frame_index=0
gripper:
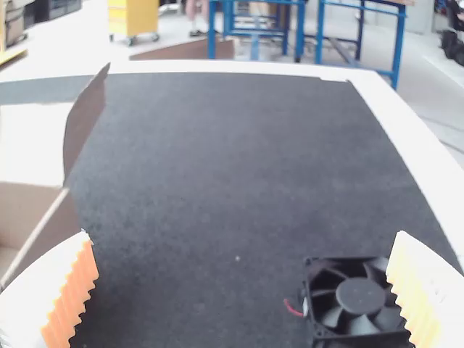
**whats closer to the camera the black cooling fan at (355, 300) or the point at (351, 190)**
the black cooling fan at (355, 300)

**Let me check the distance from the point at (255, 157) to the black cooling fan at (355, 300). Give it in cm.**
30.6 centimetres

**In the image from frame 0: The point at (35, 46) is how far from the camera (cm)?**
481.9 centimetres

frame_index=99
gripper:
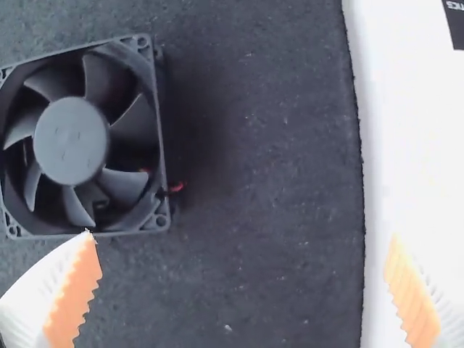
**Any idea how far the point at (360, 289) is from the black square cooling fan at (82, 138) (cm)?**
17.2 centimetres

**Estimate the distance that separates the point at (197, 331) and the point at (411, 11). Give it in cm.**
23.4 centimetres

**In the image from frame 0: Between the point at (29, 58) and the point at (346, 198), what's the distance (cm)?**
491.5 centimetres

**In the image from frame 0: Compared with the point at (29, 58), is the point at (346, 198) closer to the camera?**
yes

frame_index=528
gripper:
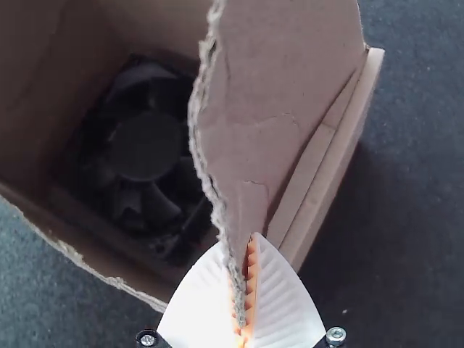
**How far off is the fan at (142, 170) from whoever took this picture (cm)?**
20.9 centimetres

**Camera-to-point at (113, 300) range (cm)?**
21.6 centimetres

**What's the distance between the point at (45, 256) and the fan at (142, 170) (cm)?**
9.7 centimetres

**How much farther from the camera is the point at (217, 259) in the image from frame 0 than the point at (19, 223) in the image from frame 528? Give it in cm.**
13.9 centimetres

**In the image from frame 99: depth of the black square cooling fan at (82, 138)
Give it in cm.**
17.4 centimetres

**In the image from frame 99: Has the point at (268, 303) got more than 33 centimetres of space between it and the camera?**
no

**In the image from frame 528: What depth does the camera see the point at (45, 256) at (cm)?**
23.2 centimetres

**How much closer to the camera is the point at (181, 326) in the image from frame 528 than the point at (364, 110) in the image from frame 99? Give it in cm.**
10.3 centimetres

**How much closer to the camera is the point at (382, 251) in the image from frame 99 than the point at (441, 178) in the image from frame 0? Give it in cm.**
33.3 centimetres

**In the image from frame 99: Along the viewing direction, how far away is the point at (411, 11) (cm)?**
20.4 centimetres

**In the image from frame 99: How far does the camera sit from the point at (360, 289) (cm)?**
21.7 centimetres

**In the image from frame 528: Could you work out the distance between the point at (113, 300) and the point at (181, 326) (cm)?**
12.7 centimetres

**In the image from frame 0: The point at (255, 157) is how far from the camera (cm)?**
56.4 centimetres

